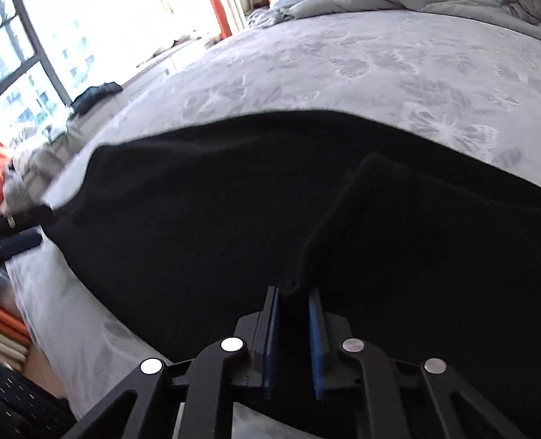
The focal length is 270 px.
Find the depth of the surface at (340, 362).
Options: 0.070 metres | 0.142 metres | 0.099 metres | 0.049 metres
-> 0.070 metres
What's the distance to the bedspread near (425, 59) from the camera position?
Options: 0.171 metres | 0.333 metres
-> 0.333 metres
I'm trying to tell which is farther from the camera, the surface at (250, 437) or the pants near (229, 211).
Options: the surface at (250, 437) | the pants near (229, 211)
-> the pants near (229, 211)
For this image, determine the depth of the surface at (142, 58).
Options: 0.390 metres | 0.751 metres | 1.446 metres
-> 1.446 metres
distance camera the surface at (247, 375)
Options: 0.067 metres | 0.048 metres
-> 0.067 metres
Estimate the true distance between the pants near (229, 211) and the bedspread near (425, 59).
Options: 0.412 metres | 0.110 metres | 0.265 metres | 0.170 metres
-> 0.412 metres
